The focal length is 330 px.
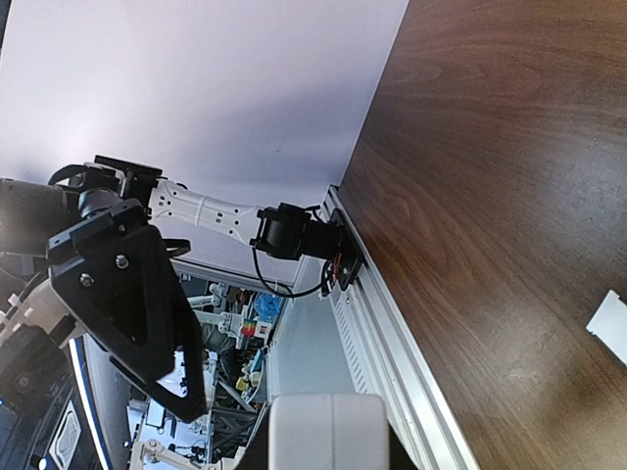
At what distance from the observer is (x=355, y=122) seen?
69.2cm

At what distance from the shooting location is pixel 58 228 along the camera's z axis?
18.5cm

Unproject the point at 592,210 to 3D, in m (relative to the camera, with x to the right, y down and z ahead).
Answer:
(0.172, -0.015, 0.159)

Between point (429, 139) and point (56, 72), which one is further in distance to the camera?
point (56, 72)

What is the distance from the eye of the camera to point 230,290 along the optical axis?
1361mm

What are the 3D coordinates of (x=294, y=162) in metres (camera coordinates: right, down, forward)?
(-0.052, -0.156, 0.719)

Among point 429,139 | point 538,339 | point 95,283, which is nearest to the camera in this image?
point 95,283

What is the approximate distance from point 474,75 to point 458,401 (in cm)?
32.6

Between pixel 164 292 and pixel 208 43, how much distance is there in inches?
24.82

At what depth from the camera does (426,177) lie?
0.37m

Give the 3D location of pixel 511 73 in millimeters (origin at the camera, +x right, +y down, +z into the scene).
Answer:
(182, -150, 251)

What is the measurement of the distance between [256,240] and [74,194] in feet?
1.04

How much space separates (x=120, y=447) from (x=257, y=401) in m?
4.34

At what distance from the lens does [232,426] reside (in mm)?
3035

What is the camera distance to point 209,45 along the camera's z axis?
0.58 m

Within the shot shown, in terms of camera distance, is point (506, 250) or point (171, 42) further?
point (171, 42)

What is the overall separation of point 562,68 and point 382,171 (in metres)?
0.33

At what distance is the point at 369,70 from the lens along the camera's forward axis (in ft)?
2.11

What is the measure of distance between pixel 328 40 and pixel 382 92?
0.17m

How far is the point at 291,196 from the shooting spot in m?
0.75

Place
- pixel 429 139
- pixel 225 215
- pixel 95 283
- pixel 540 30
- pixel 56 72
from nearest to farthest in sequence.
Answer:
pixel 95 283 → pixel 540 30 → pixel 429 139 → pixel 225 215 → pixel 56 72

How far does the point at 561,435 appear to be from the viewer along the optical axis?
134 millimetres

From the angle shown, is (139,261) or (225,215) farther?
(225,215)
